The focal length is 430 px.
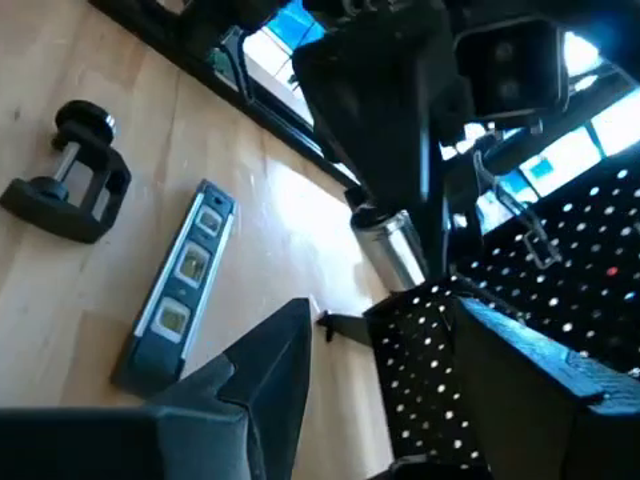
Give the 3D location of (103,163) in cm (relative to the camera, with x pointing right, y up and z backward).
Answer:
(-15.9, 5.7, -32.6)

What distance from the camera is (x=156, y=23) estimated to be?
513mm

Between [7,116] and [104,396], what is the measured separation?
214 millimetres

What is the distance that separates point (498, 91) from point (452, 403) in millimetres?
292

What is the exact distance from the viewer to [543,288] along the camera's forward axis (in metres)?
0.364

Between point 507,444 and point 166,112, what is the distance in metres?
0.468

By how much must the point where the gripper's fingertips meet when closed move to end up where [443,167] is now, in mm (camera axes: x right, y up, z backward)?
(36, 49, -71)

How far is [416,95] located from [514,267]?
0.997ft

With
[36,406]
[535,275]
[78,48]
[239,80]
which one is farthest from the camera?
[239,80]

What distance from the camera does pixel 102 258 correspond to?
313 millimetres

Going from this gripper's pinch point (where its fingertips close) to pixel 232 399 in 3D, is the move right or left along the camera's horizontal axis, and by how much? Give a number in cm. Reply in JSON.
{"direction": "left", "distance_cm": 2.9}

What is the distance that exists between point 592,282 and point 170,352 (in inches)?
12.86

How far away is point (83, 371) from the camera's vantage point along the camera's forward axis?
0.263 m

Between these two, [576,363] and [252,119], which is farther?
[252,119]

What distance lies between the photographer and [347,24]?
148 millimetres

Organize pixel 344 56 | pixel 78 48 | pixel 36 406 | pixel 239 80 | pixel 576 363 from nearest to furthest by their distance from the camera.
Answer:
pixel 576 363 < pixel 344 56 < pixel 36 406 < pixel 78 48 < pixel 239 80

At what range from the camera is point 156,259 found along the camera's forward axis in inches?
13.75

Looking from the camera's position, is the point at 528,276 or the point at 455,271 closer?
the point at 528,276

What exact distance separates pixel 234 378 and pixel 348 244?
0.557m

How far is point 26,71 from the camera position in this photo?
35.6cm

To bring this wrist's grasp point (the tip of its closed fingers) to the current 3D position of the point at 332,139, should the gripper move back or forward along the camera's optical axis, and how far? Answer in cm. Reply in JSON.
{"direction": "forward", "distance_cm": 3.5}

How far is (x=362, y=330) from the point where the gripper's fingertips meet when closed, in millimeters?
386

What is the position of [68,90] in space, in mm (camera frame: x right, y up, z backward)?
(-215, 129, -380)

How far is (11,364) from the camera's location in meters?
0.238

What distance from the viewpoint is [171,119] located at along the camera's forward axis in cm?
46.7

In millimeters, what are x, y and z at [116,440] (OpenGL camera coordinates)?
(-16, -16, -36)

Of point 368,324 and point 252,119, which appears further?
point 252,119
